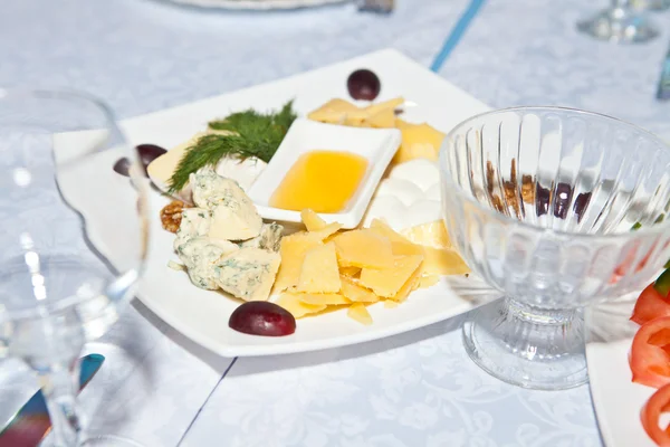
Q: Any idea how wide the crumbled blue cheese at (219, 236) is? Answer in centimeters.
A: approx. 6.0 centimetres
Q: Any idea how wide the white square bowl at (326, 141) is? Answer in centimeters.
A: approx. 7.6 centimetres
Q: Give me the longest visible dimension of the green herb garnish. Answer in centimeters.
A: approx. 9.4 centimetres
